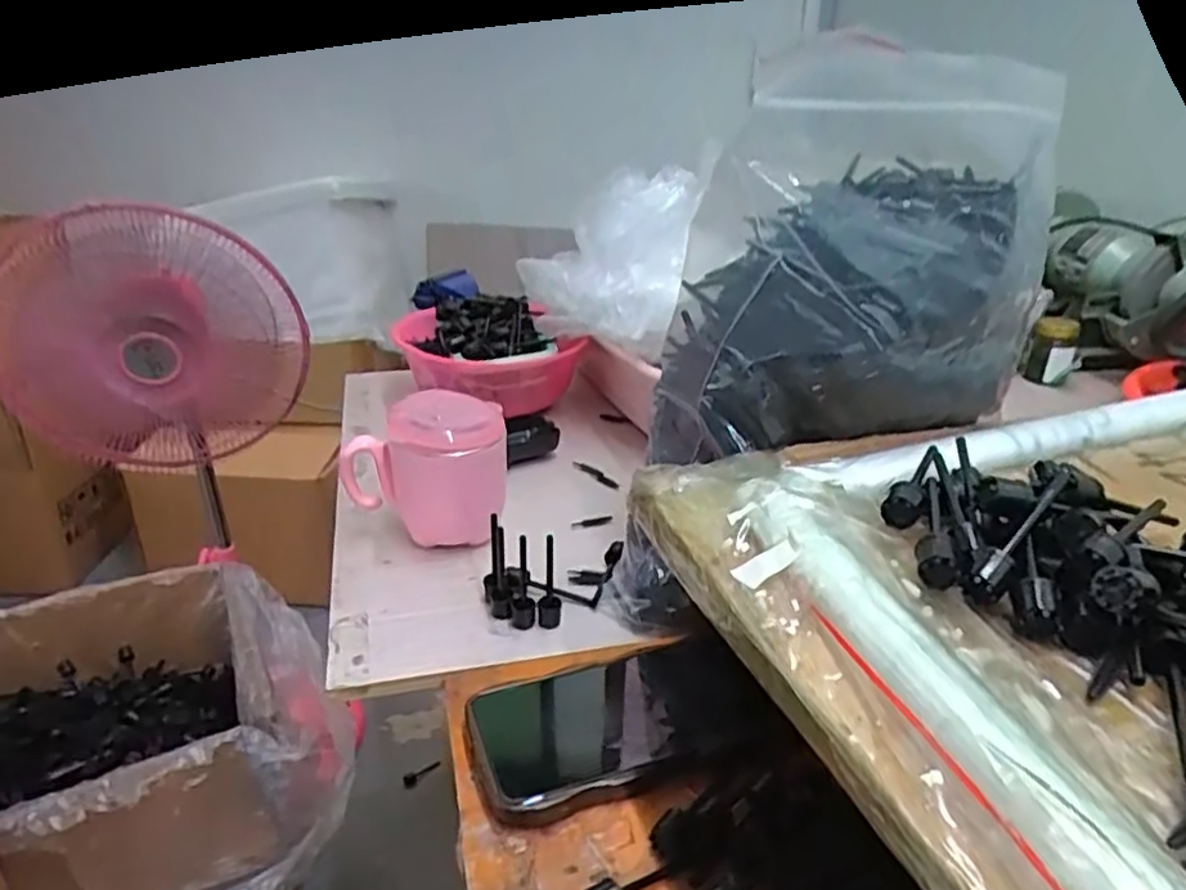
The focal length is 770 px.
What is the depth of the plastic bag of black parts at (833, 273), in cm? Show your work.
Endpoints: (852, 29), (852, 439)
Actual span: about 22.5 cm
Span in the image = 439 - 29 = 410 px
Depth = focal length * actual span / span in the image = 770 * 22.5 / 410 = 42.3 cm
